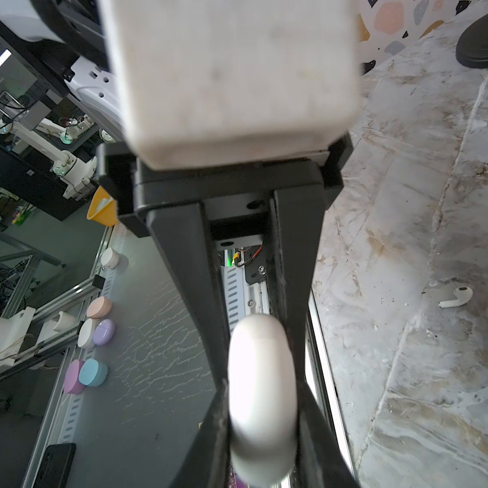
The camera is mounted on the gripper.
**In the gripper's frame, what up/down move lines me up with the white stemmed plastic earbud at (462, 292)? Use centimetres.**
Move 8.1cm down.

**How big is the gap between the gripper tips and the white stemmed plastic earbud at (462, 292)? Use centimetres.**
I estimate 27.4cm.

